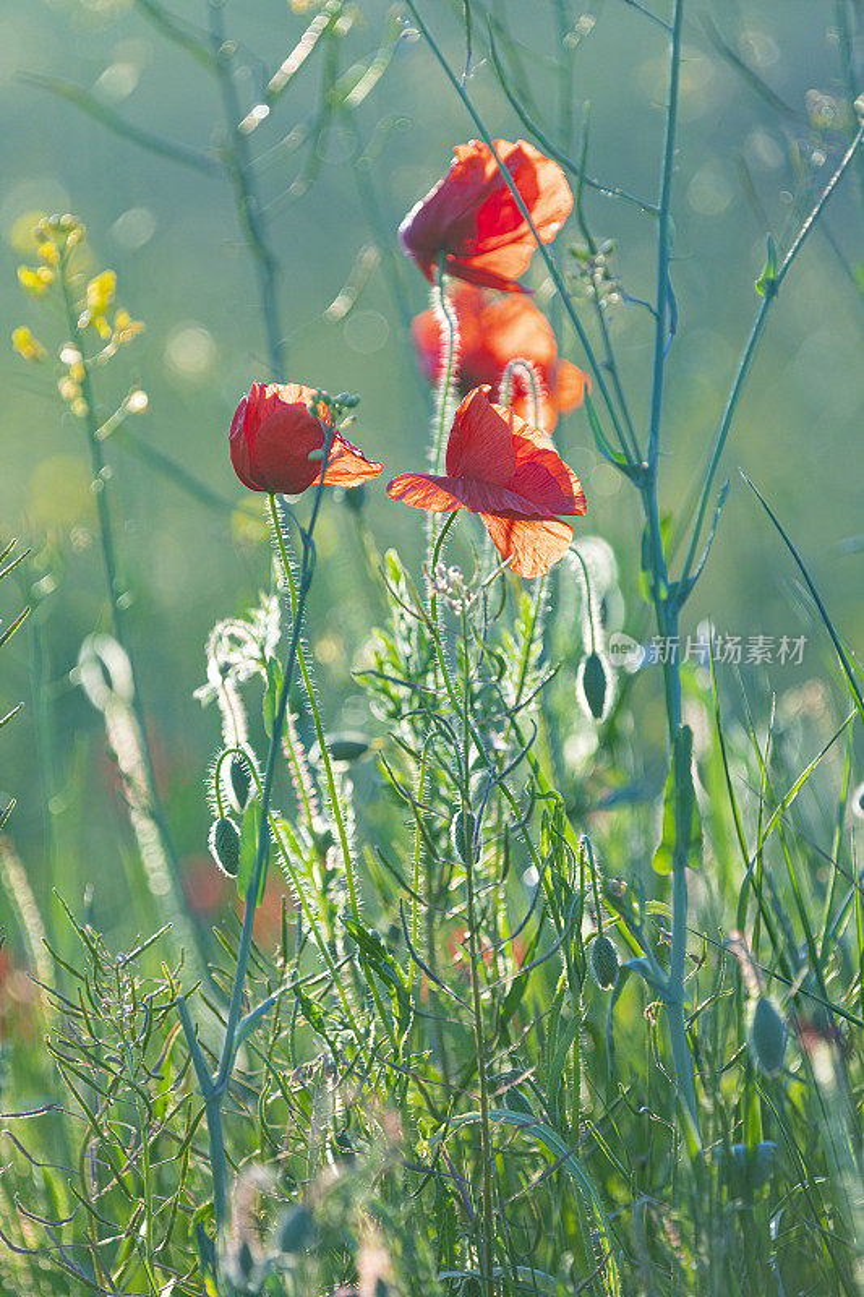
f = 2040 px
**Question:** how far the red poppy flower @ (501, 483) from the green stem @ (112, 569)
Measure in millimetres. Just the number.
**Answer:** 221

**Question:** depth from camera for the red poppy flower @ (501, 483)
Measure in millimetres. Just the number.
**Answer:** 682

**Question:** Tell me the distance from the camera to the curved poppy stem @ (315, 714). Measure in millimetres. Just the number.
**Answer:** 680

